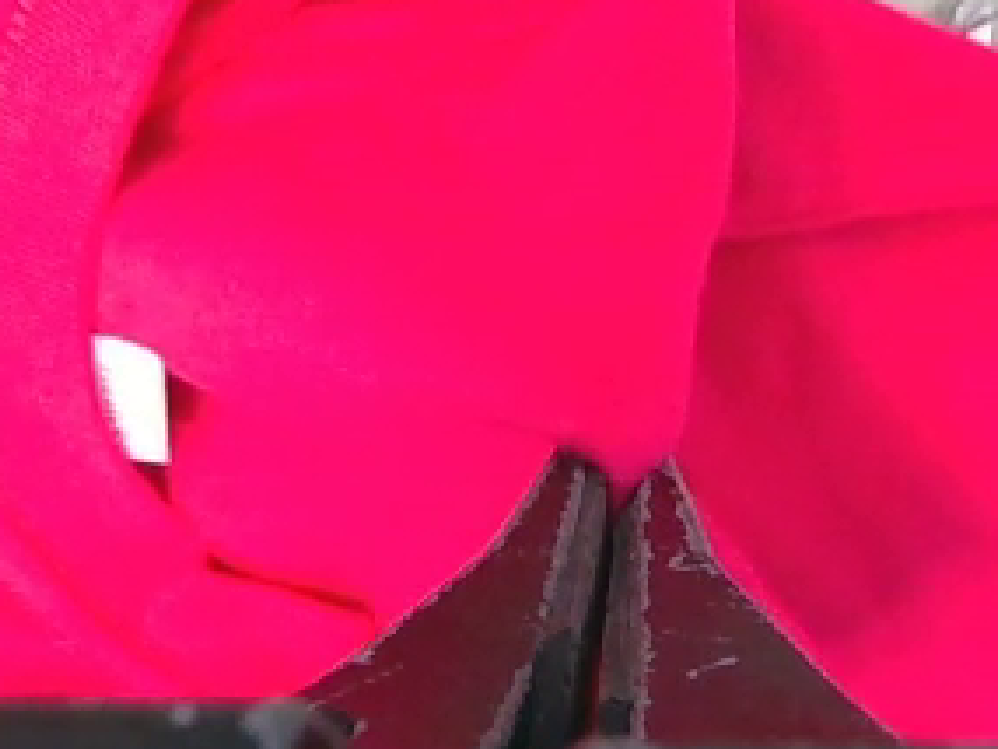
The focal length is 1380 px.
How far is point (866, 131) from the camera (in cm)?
22.4
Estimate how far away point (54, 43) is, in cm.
18.8
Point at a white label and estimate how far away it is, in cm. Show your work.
Pixel: (134, 383)
Edges: (124, 340), (144, 460)
Span in the image = sqrt((144 - 124)**2 + (460 - 340)**2) = 122 px
Real span ~ 1.8 cm
Distance from the camera = focal length * real span / span in the image = 1380 * 1.8 / 122 = 20.4 cm
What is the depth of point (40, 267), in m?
0.192
